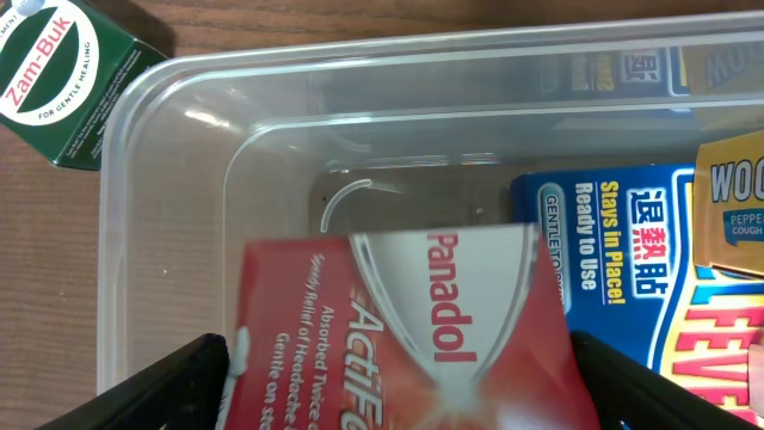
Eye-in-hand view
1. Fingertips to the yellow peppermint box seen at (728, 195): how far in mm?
Approximately 112 millimeters
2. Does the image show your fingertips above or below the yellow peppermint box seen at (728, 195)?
Below
